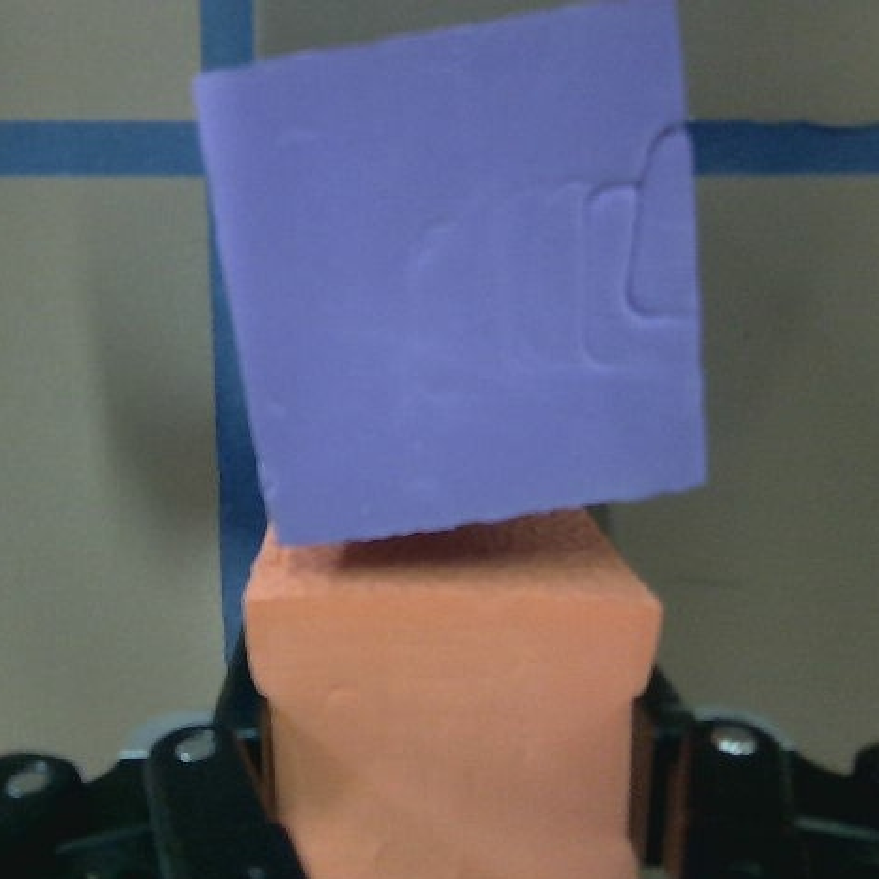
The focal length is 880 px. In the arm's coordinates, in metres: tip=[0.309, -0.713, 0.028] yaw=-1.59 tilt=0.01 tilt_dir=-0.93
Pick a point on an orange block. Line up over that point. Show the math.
Orange block: pixel (452, 678)
Going straight down, the gripper lands at: (436, 662)
Offset right in the picture ≈ 0.001 m
Offset up in the picture ≈ 0.016 m
Picture right, in the arm's axes = (cos(yaw), sin(yaw)) = (cos(-1.59), sin(-1.59)) = (-0.019, -1.000)
Picture up, in the arm's axes = (-sin(yaw), cos(yaw)) = (1.000, -0.019)
Move = offset right × picture right + offset up × picture up = 0.001 × (-0.019, -1.000) + 0.016 × (1.000, -0.019) = (0.016, -0.001) m
Goal = tip + move = (0.309, -0.713) + (0.016, -0.001) = (0.325, -0.714) m
Length of the move = √(0.016² + (-0.001)²) = 0.016 m
Lined up already (within 0.02 m)? 0.016 < 0.02, so yes
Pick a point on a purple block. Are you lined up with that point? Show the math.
Purple block: pixel (456, 217)
Going straight down, the gripper lands at: (436, 662)
Offset right in the picture ≈ 0.001 m
Offset up in the picture ≈ 0.075 m
Picture right, in the arm's axes = (cos(yaw), sin(yaw)) = (cos(-1.59), sin(-1.59)) = (-0.019, -1.000)
Picture up, in the arm's axes = (-sin(yaw), cos(yaw)) = (1.000, -0.019)
Move = offset right × picture right + offset up × picture up = 0.001 × (-0.019, -1.000) + 0.075 × (1.000, -0.019) = (0.075, -0.002) m
Goal = tip + move = (0.309, -0.713) + (0.075, -0.002) = (0.384, -0.715) m
Length of the move = √(0.075² + (-0.002)²) = 0.075 m
Lined up (within 0.02 m)? 0.075 ≥ 0.02, so no
